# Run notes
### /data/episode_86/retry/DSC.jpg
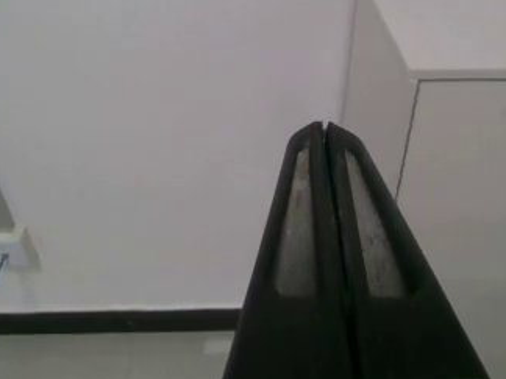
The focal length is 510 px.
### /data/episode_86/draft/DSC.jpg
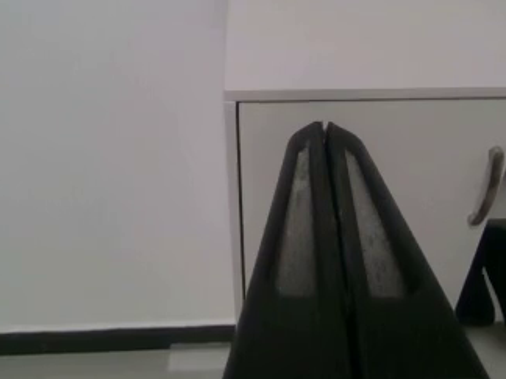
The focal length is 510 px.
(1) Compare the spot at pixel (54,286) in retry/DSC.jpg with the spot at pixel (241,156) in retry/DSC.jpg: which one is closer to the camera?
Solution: the spot at pixel (241,156) in retry/DSC.jpg
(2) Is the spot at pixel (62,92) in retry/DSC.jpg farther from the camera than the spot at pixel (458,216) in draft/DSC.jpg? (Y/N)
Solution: Y
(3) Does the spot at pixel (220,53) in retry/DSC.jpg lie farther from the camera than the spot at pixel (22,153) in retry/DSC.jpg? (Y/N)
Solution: N
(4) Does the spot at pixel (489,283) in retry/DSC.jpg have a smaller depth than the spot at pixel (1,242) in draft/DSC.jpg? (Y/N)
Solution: Y
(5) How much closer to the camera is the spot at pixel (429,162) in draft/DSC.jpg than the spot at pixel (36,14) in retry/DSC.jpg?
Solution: 19.2 cm
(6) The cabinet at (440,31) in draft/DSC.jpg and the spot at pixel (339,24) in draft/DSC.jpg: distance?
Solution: approximately 8.6 cm
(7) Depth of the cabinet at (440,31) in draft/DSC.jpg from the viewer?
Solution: approximately 41.9 cm
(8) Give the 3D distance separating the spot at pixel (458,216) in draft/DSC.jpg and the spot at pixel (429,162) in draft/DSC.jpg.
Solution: approximately 7.3 cm
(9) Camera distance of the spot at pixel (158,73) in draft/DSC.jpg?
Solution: approximately 61.4 cm
